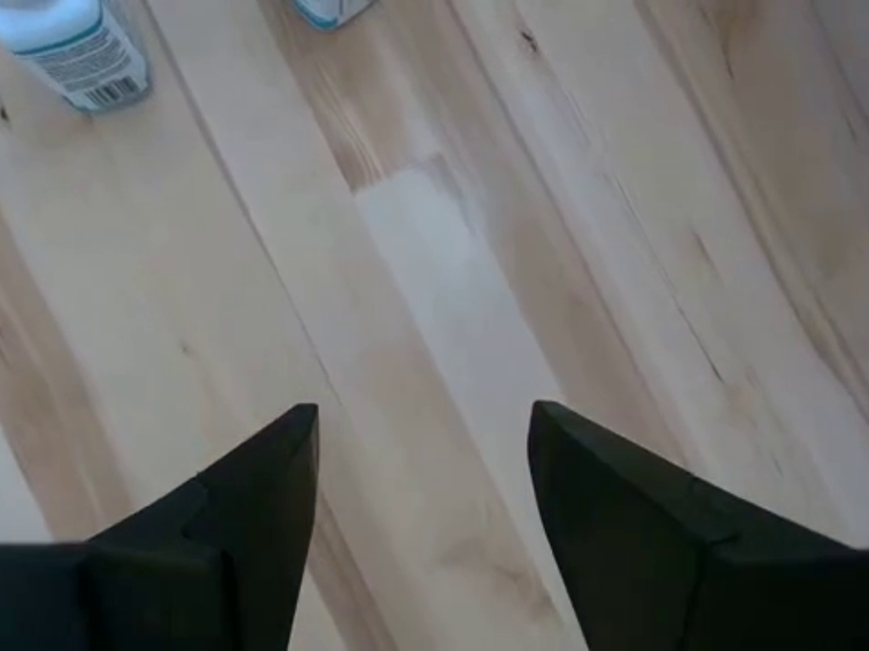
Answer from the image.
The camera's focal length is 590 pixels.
(1) Aligning with the small bottle seen at column 67, row 37. Lateral correction? Vertical correction, in centimeters? Round it. Leave out the unit. Count right and down as positive.
Solution: [-11, -8]
(2) Tell me the along-axis distance from the gripper's tips to the small bottle seen at column 67, row 37. (Unit: centimeters) Round it. Leave out the unit.
Solution: 13
